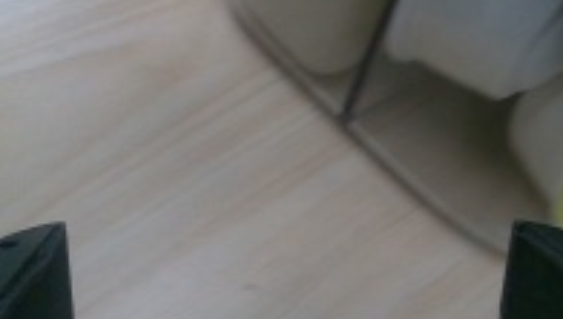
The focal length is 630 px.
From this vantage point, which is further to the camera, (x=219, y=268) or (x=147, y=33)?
(x=147, y=33)

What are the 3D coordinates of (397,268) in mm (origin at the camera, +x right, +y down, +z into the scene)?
(30, 28, 162)

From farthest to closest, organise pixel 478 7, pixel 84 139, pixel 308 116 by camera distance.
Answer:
pixel 308 116
pixel 84 139
pixel 478 7

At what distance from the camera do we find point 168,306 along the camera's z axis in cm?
14.1

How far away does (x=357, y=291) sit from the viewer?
155mm

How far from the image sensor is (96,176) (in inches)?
6.26

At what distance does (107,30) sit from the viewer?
19.3 cm

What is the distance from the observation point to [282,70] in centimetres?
19.8

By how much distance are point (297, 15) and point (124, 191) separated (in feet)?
0.225

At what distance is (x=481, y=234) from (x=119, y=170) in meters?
0.098

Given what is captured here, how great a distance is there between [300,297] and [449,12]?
0.074 meters

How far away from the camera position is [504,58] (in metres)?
0.147

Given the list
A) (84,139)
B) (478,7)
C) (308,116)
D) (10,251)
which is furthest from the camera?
(308,116)

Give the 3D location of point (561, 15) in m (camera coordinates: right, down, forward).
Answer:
(0.059, -0.030, 0.141)

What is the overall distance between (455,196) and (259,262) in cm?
6.0

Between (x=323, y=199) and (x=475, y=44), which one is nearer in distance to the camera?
(x=475, y=44)

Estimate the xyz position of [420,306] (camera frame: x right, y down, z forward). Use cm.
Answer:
(3.4, 3.7, 15.6)

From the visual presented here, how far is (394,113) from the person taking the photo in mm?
188

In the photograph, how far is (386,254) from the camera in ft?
0.538

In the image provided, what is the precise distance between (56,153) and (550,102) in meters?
0.124

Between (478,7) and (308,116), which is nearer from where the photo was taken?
(478,7)

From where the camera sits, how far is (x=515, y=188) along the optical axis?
0.601ft

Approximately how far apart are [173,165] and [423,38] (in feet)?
0.230
